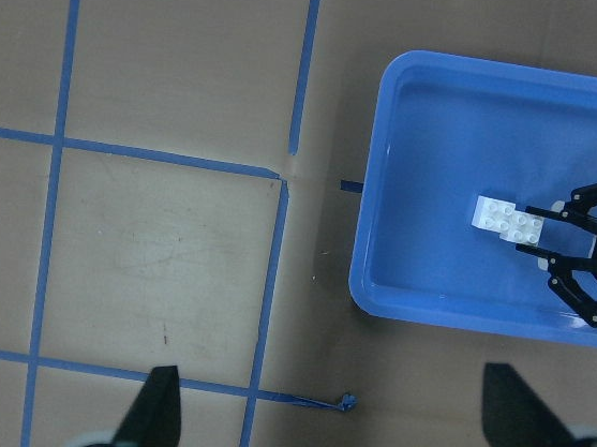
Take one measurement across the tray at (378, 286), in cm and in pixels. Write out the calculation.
Actual size ≈ 26.4 cm
Edge pixels: (489, 332), (529, 67)
Size in the image = √((529 - 489)² + (332 - 67)²) = 268 px
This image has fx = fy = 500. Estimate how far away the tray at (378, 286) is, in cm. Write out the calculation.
Depth = focal length · actual size / size in the image = 500 · 26.4 / 268 = 49.3 cm
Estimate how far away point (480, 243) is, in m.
0.52
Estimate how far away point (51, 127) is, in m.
0.51
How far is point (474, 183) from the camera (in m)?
0.52
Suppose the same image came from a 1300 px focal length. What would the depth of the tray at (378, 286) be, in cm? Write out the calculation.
Depth = focal length · actual size / size in the image = 1300 · 26.4 / 268 = 128.1 cm
